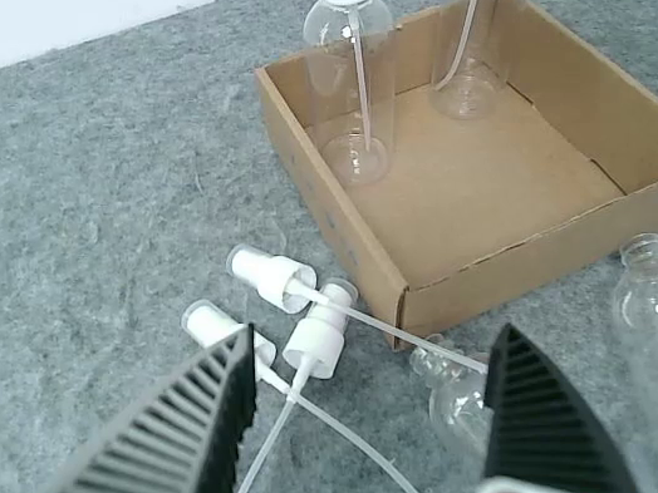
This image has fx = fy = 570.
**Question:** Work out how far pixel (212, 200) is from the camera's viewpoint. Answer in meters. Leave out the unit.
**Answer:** 0.307

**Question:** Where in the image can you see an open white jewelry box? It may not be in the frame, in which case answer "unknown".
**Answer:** unknown

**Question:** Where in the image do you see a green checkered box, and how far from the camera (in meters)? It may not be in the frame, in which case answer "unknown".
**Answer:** unknown

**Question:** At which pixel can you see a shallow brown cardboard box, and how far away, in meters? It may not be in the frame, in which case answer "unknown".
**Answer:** (545, 256), 0.243 m

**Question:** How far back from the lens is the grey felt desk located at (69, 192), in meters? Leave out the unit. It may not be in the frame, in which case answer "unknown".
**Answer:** 0.319

